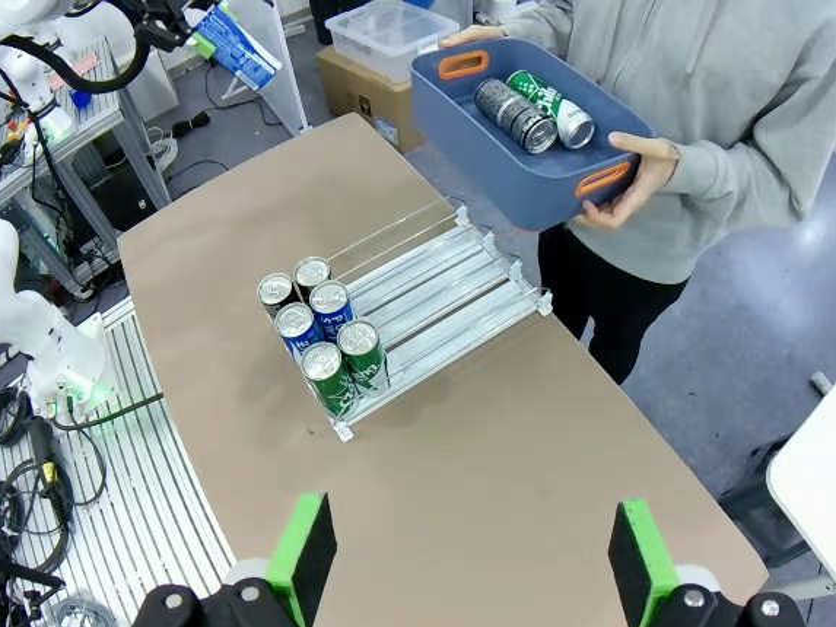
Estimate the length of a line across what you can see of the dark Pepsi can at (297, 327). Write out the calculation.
True span ~ 4.7 cm
Endpoints: (283, 338), (313, 317)
Span in the image = sqrt((313 - 283)**2 + (338 - 317)**2) = 37 px
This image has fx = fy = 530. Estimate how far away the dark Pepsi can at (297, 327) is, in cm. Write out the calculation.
Depth = focal length * true span / span in the image = 530 * 4.7 / 37 = 67.3 cm
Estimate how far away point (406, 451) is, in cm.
71.8
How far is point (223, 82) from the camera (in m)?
2.639
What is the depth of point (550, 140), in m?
0.619
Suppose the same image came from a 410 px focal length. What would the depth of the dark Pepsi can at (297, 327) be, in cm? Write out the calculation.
Depth = focal length * true span / span in the image = 410 * 4.7 / 37 = 52.1 cm
